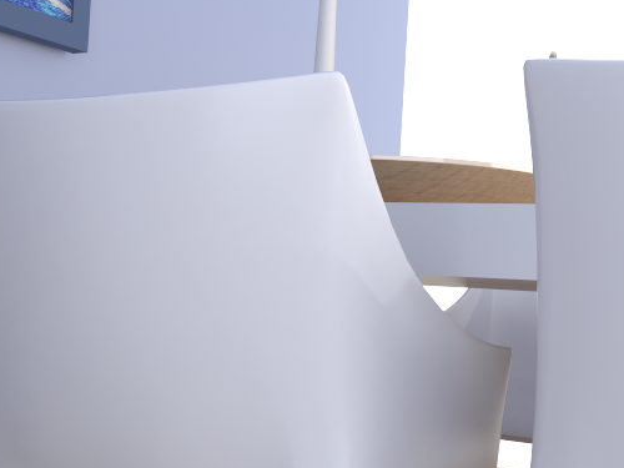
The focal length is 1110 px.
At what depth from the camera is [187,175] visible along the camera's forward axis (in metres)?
0.83

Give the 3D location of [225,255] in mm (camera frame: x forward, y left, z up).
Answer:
(829, 65, -16)

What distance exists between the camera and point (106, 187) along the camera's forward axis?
2.79ft

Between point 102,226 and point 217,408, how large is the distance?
167mm

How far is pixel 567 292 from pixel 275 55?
119 inches

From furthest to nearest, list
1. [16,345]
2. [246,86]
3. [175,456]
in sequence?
[16,345] → [175,456] → [246,86]

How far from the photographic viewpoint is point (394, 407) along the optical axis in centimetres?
88

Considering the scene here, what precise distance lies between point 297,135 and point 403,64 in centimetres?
374

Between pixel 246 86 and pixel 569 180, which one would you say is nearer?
pixel 569 180

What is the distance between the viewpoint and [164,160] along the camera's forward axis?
83 centimetres

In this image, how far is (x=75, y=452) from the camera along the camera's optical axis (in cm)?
92

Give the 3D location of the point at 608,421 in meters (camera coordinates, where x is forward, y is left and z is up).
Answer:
(0.70, -0.19, -0.12)

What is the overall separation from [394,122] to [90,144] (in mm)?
3632

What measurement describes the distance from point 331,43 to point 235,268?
484 mm

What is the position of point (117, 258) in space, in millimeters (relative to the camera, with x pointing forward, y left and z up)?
(856, 151, -19)

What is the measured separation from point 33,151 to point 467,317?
142 cm

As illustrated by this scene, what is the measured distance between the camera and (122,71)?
3017 millimetres

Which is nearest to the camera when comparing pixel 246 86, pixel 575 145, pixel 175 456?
pixel 575 145

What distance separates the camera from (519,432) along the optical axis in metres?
1.97

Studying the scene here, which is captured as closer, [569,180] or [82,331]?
[569,180]

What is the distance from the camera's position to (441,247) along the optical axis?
102 cm

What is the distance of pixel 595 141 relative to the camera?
0.69m

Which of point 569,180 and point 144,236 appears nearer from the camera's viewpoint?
point 569,180
